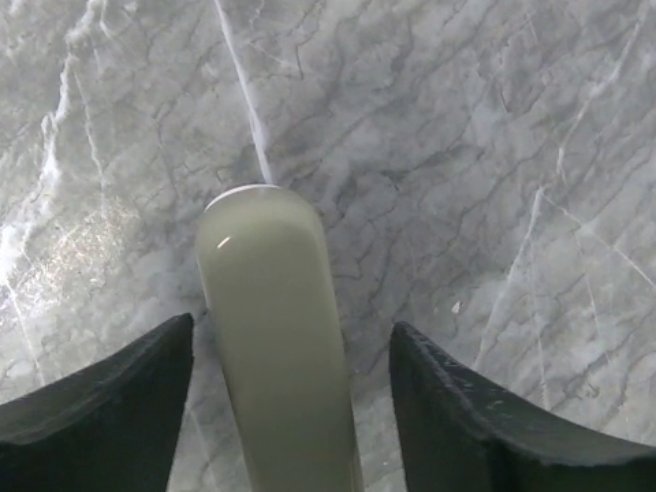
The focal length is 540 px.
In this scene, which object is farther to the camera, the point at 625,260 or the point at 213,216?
the point at 625,260

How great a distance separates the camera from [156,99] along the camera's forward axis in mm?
151

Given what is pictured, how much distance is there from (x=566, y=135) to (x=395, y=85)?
0.059 m

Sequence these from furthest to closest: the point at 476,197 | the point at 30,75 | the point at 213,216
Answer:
the point at 476,197 > the point at 30,75 > the point at 213,216

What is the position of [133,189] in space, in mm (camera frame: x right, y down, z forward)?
(-56, -16, 152)

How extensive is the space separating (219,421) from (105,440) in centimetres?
8.3

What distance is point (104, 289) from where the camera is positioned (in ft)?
0.504

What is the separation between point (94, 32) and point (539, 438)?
0.146 meters

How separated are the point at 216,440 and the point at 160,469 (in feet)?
0.163

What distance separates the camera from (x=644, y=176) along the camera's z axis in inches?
7.12

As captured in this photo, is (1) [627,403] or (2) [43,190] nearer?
(2) [43,190]

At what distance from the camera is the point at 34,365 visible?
152mm

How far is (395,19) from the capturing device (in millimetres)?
161

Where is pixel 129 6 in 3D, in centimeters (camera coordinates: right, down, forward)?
(-5.5, -6.6, 14.8)

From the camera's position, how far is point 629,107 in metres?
0.177

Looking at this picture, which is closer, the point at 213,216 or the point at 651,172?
the point at 213,216

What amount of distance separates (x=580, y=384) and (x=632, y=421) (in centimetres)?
2.6

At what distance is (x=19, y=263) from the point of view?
149 millimetres

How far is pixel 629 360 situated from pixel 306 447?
127 mm

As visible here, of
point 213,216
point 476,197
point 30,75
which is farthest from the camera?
point 476,197

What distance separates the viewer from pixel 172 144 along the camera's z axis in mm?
153

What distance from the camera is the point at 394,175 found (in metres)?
0.166

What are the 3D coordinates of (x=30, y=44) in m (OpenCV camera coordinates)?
(-0.081, -0.055, 0.144)
